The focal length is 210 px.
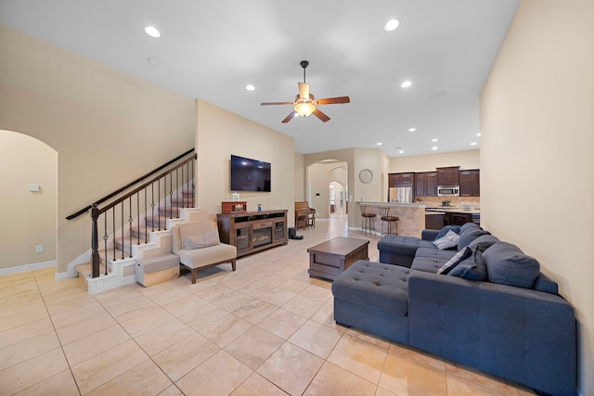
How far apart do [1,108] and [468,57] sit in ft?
21.0

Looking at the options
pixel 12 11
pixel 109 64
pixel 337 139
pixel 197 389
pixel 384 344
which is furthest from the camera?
pixel 337 139

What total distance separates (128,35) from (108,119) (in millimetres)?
1984

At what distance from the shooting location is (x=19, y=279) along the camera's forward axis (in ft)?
10.5

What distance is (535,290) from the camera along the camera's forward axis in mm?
1441

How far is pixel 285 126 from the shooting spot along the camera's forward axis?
567 cm

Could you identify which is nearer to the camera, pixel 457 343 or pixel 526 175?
pixel 457 343

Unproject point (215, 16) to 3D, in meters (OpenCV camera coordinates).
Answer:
(-0.87, -1.94, 2.22)

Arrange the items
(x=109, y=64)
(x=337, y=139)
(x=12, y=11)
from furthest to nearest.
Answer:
(x=337, y=139), (x=109, y=64), (x=12, y=11)

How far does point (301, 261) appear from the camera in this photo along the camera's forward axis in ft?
13.5

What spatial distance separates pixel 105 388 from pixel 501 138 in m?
4.51

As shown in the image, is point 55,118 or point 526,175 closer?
point 526,175

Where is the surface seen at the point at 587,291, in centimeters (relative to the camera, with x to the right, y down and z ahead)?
(167, 54, 120)

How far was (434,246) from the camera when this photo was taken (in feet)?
11.5

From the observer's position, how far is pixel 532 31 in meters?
1.83

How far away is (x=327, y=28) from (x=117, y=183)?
14.3 ft

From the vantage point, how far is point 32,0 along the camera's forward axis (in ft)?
6.77

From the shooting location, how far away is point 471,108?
4.54 metres

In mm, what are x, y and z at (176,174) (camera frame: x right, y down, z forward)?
(-2711, -523, 4695)

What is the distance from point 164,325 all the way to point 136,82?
15.0 feet

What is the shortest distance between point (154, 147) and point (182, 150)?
1.98ft

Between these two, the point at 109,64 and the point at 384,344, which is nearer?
the point at 384,344

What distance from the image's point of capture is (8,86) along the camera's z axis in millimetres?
2871
